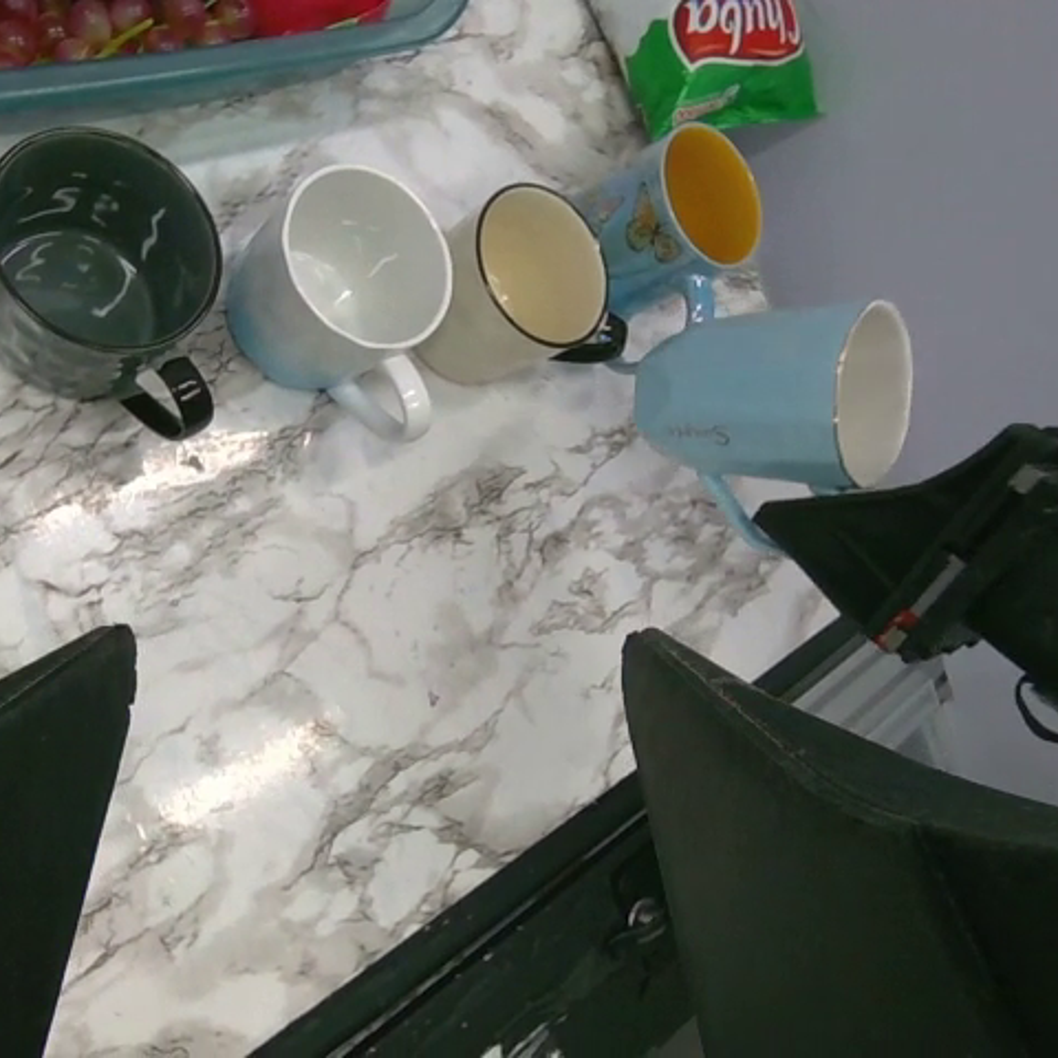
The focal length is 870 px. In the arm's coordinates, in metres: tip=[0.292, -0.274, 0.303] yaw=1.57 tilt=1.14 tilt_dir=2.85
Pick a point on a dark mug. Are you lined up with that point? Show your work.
Dark mug: pixel (102, 247)
Going straight down, the gripper lands at: (70, 679)
Error right in the image ~ -0.004 m
Error up in the image ~ 0.199 m
Image right, in the arm's axes = (cos(yaw), sin(yaw)) = (cos(1.57), sin(1.57)) = (0.001, 1.000)
Image up, in the arm's axes = (-sin(yaw), cos(yaw)) = (-1.000, 0.001)
Move = error right * image right + error up * image up = -0.004 * (0.001, 1.000) + 0.199 * (-1.000, 0.001) = (-0.199, -0.004) m
Goal = tip + move = (0.292, -0.274) + (-0.199, -0.004) = (0.093, -0.278) m
Length of the move = sqrt((-0.199)**2 + (-0.004)**2) = 0.199 m
Lined up (within 0.02 m)? 0.199 >= 0.02, so no
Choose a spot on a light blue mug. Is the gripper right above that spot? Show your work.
Light blue mug: pixel (796, 395)
Going straight down, the gripper lands at: (70, 679)
Error right in the image ~ 0.248 m
Error up in the image ~ 0.117 m
Image right, in the arm's axes = (cos(yaw), sin(yaw)) = (cos(1.57), sin(1.57)) = (0.001, 1.000)
Image up, in the arm's axes = (-sin(yaw), cos(yaw)) = (-1.000, 0.001)
Move = error right * image right + error up * image up = 0.248 * (0.001, 1.000) + 0.117 * (-1.000, 0.001) = (-0.117, 0.248) m
Goal = tip + move = (0.292, -0.274) + (-0.117, 0.248) = (0.175, -0.026) m
Length of the move = sqrt((-0.117)**2 + 0.248**2) = 0.274 m
Lined up (within 0.02 m)? 0.274 >= 0.02, so no
